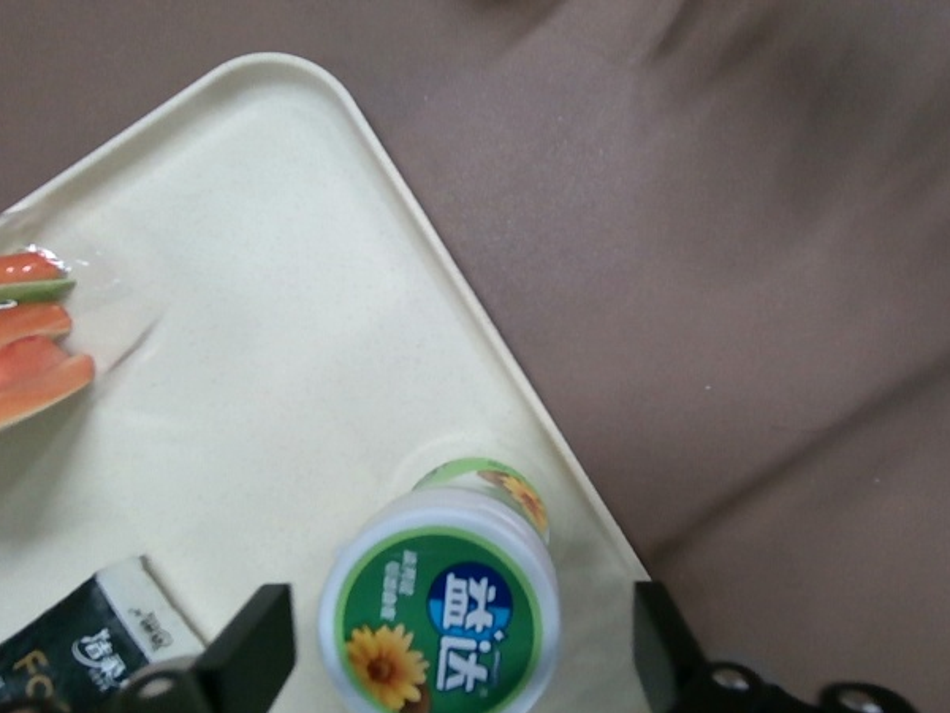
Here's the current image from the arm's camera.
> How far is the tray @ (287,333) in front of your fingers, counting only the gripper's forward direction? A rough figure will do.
around 7 cm
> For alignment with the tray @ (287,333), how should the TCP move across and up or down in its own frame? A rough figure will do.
7 cm left / 6 cm up
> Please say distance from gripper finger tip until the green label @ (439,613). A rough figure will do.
around 2 cm
